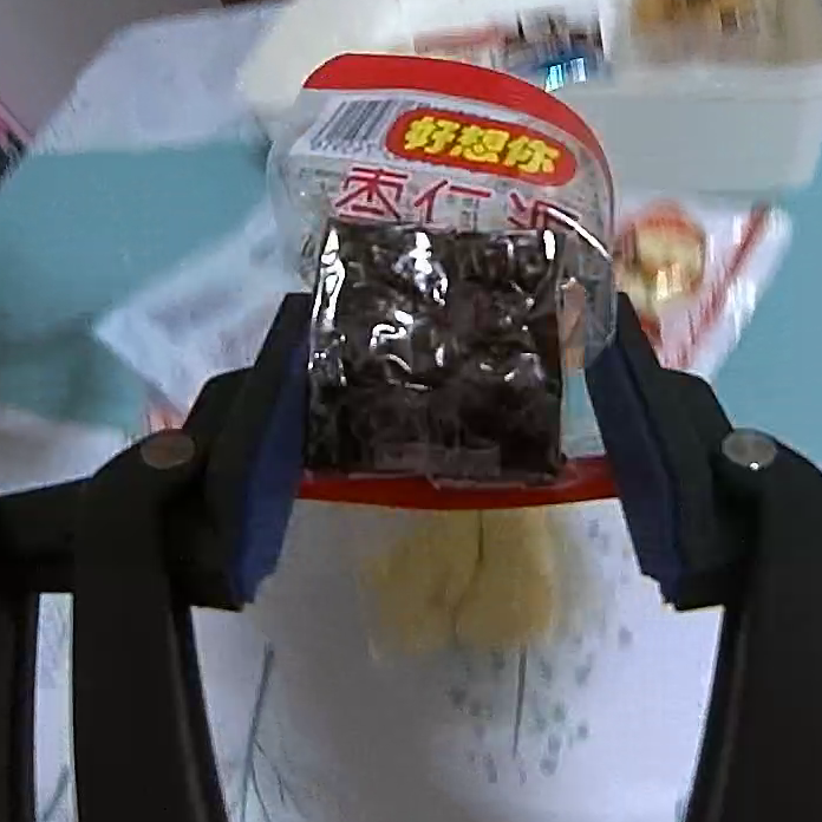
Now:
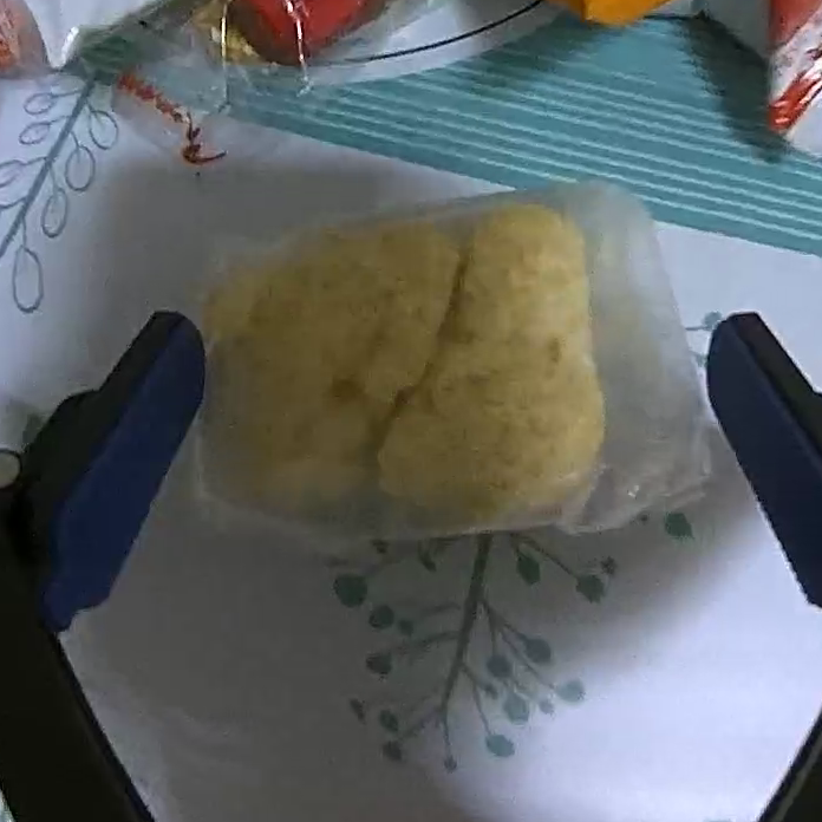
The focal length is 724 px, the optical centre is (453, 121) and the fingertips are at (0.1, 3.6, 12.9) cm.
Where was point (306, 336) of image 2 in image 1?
[411, 577]
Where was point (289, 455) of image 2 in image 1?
[414, 632]
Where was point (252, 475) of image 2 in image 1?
[396, 643]
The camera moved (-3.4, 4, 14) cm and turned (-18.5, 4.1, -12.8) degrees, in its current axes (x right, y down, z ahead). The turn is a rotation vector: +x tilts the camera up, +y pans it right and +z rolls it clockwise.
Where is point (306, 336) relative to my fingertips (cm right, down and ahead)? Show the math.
Same point in image 1: (411, 577)
Lens distortion: too large to triangulate
Depth by eye ≈ 11.9 cm
Right of the camera ≈ -2.5 cm
Down from the camera ≈ 3.7 cm
Offset = (right, down, depth) - fingertips = (-2.5, 3.7, 11.9) - (0.1, 3.6, 12.9) = (-2.6, 0.1, -1.0) cm
Would closing now pinch that exact spot? maybe
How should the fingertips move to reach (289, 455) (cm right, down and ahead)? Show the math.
Same point in image 1: (414, 632)
Lens distortion: too large to triangulate
Depth by eye ≈ 11.0 cm
Right of the camera ≈ -2.7 cm
Down from the camera ≈ 5.6 cm
Offset = (right, down, depth) - fingertips = (-2.7, 5.6, 11.0) - (0.1, 3.6, 12.9) = (-2.8, 2.0, -1.9) cm
Would closing now pinch that exact spot? maybe
